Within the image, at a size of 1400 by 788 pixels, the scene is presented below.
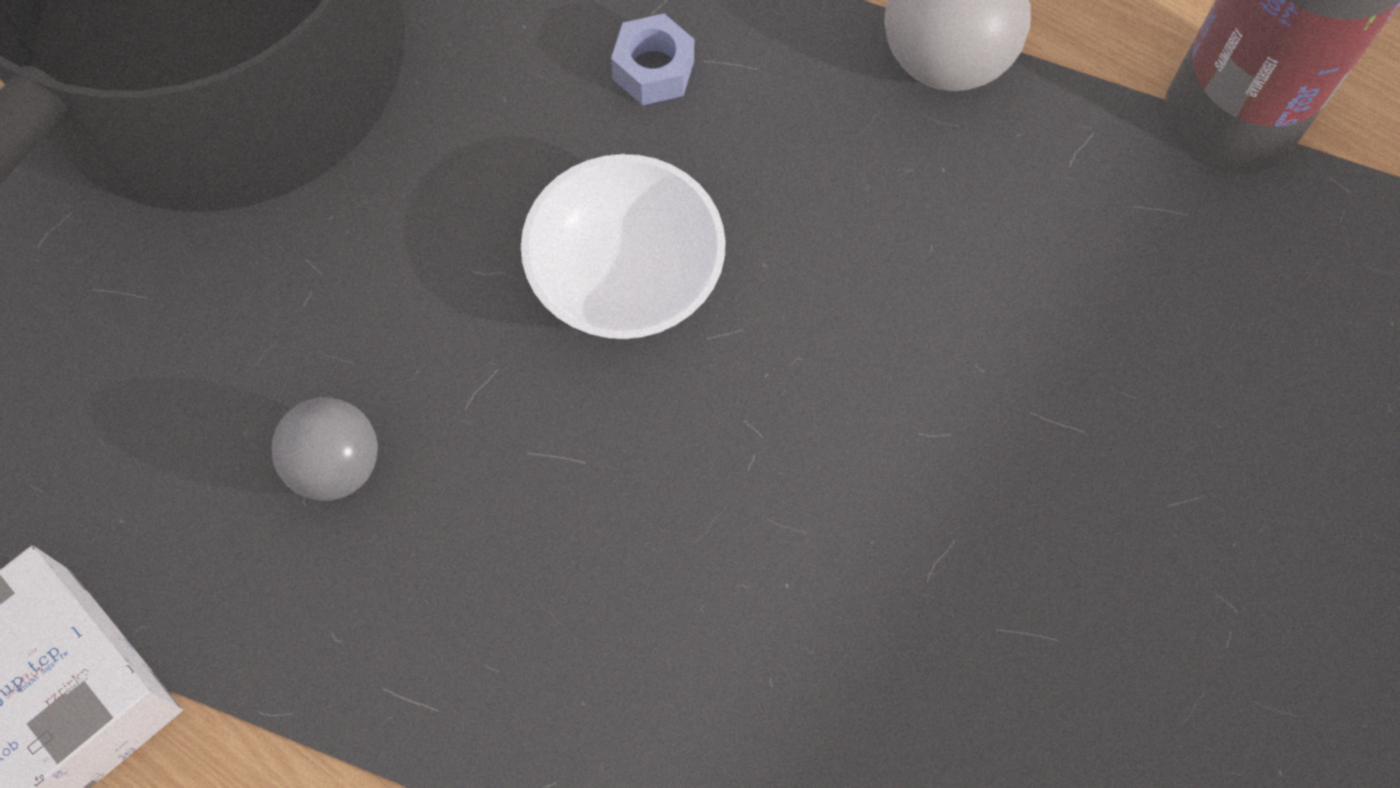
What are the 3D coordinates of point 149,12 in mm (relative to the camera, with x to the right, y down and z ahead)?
(-244, -169, 690)

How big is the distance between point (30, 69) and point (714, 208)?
264 mm

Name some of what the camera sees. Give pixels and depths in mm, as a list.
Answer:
- ball (324, 449): 583 mm

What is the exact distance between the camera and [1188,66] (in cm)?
65.1

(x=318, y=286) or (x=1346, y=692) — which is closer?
(x=1346, y=692)

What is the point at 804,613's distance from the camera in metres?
0.60

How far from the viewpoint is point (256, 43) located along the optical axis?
2.247ft

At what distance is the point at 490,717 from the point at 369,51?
0.27 meters

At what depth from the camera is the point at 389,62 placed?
665mm

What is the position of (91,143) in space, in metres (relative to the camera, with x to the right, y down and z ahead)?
(-0.240, -0.099, 0.613)

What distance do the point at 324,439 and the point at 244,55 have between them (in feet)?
0.66

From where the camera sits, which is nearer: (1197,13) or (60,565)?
(60,565)

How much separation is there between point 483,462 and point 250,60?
17.7 cm

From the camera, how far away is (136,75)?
67.8cm

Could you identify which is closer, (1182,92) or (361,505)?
(361,505)

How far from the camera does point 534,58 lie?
689 mm

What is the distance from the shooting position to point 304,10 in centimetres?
69.1

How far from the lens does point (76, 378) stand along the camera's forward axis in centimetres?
63.3
